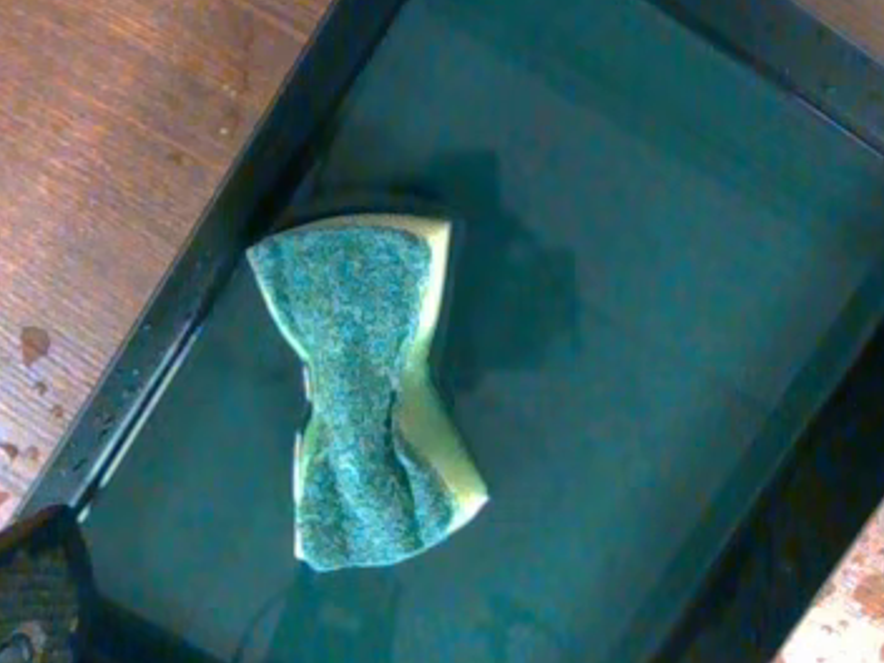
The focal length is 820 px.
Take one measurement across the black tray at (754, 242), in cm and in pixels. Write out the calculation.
Physical size: about 18.5 cm
Edges: (226, 179), (821, 576)
Size in pixels = sqrt((821 - 226)^2 + (576 - 179)^2) = 715 px
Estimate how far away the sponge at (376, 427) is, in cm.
22.1
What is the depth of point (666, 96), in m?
0.241
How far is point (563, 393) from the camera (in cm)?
24.7
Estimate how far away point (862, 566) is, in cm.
26.0
